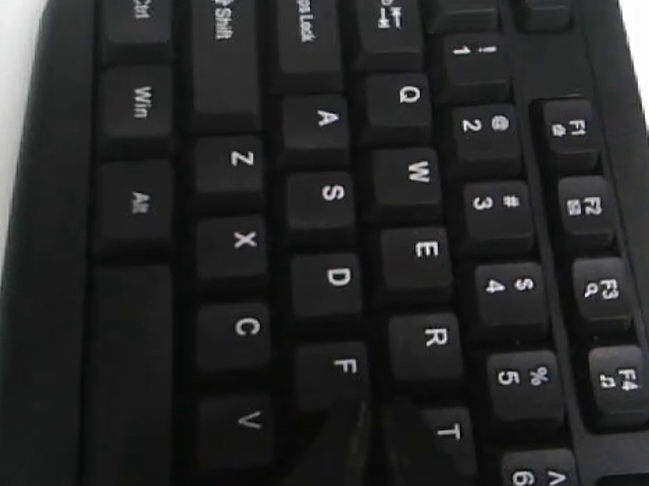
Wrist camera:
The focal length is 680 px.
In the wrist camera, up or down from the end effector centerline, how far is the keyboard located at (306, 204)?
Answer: 4.0 centimeters up.
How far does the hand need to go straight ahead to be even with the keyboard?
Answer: About 4.2 centimeters.
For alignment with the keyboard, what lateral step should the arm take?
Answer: 1.4 centimeters to the left.
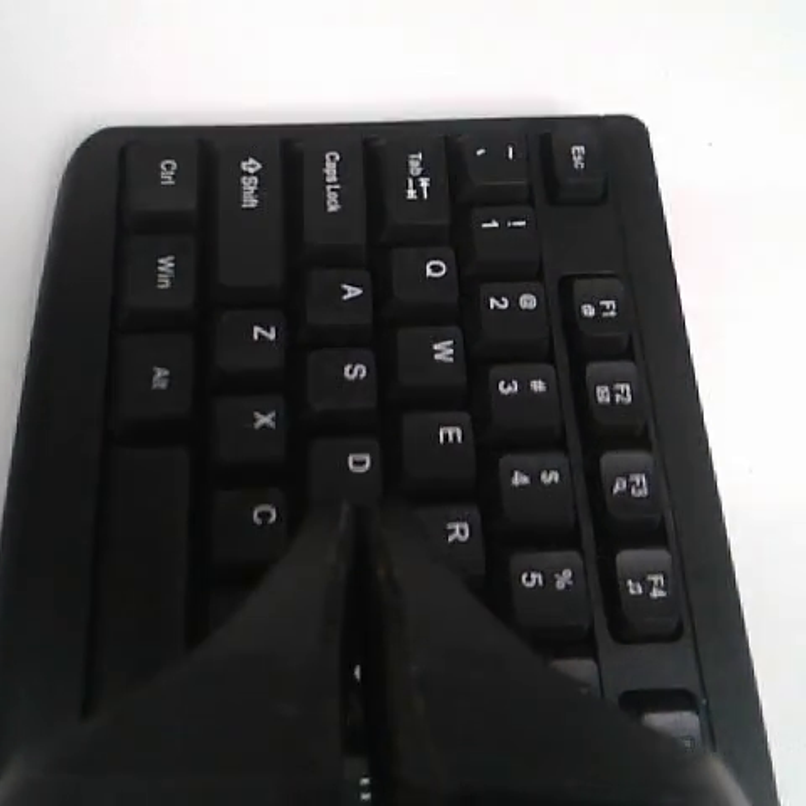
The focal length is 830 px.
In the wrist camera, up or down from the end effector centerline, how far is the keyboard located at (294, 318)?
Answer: 2.2 centimeters up.
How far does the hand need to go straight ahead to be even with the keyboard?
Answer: About 7.0 centimeters.
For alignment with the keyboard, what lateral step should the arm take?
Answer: 1.2 centimeters to the left.
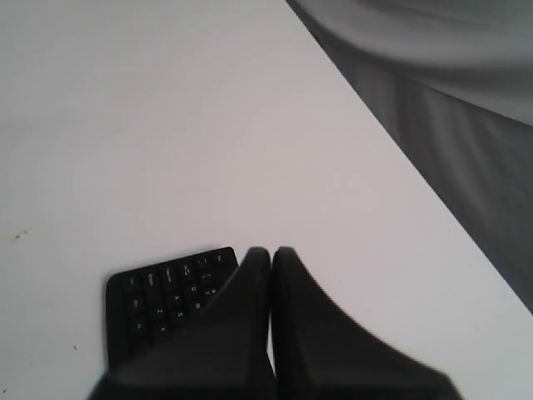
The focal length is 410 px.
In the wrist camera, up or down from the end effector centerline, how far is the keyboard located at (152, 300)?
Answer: 18.9 centimeters down.
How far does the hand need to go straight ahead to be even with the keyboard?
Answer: About 25.9 centimeters.
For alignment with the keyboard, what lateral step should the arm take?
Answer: 11.6 centimeters to the left.
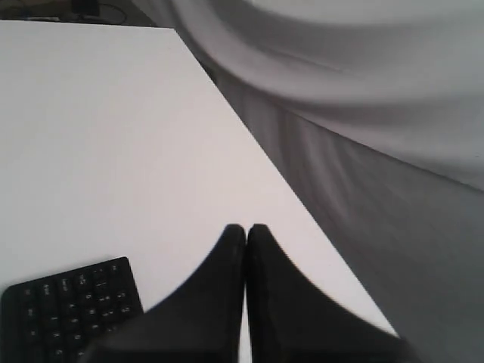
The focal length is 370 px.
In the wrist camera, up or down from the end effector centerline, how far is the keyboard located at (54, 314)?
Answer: 22.7 centimeters down.
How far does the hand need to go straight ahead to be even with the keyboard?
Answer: About 23.7 centimeters.
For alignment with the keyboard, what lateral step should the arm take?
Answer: 20.7 centimeters to the left.
